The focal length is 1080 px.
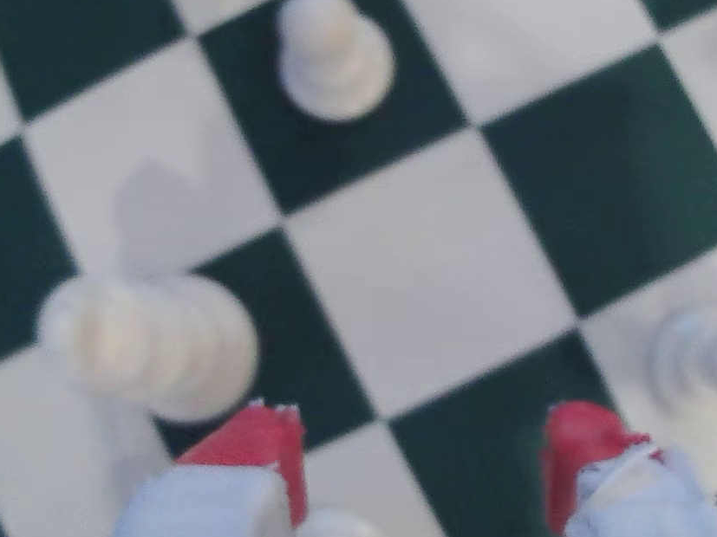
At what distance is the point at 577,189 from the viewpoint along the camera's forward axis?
17.9cm

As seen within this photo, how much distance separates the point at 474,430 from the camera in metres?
0.18

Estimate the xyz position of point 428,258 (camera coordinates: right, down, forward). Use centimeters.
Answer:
(1.2, -0.2, 18.0)

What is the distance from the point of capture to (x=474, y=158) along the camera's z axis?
0.594 ft

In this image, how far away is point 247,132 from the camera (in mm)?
185

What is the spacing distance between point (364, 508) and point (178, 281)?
1.91 inches

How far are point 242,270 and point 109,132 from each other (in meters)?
0.04

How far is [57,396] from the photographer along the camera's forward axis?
182 millimetres

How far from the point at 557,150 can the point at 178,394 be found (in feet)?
0.25

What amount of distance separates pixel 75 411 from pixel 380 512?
0.06 meters

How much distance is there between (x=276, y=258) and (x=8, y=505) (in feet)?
0.22

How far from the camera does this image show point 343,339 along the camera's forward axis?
0.590 feet

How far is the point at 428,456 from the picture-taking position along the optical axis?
0.579ft

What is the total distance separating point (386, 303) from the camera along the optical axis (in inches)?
7.08

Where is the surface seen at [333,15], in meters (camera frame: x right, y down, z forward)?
(-0.004, -0.038, 0.159)

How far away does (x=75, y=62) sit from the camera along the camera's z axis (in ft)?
0.62

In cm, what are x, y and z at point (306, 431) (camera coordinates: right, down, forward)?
(-0.9, 2.8, 17.8)

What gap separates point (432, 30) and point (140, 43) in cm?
5.3
